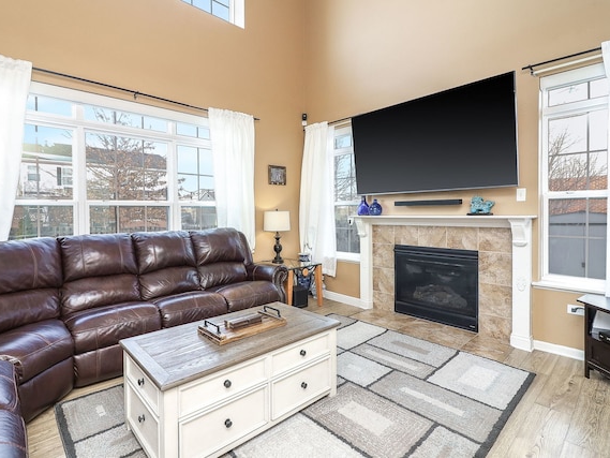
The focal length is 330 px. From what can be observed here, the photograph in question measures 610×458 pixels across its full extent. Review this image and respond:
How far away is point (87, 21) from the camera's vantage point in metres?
3.04

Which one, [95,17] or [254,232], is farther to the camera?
[254,232]

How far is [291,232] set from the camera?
4882 mm

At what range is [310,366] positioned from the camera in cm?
204

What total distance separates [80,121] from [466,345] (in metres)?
4.18

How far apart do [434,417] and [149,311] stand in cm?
212

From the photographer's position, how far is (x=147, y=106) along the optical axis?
345cm

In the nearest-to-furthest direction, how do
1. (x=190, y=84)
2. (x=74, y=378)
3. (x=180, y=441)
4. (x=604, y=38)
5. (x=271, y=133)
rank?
(x=180, y=441)
(x=74, y=378)
(x=604, y=38)
(x=190, y=84)
(x=271, y=133)

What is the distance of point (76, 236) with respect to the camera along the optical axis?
9.30ft

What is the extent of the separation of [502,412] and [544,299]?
1.37 m

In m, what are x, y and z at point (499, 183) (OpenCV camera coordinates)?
(1.76, -0.41, 3.07)

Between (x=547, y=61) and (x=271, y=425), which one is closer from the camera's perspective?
(x=271, y=425)

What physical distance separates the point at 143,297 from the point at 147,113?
1937 millimetres

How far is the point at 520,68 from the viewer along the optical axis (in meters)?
2.99

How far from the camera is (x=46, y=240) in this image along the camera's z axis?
264 cm

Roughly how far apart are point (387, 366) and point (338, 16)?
4.37 meters

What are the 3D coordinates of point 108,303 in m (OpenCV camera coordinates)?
(-1.63, 0.61, 2.68)

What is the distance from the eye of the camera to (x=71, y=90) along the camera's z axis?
2961 millimetres

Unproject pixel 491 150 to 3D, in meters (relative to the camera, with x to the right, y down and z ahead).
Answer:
(1.71, -0.72, 3.09)

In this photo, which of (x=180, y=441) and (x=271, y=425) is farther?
(x=271, y=425)

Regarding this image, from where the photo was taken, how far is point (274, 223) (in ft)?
13.9

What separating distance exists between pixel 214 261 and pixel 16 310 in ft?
5.49

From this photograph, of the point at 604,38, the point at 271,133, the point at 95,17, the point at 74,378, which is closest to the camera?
the point at 74,378
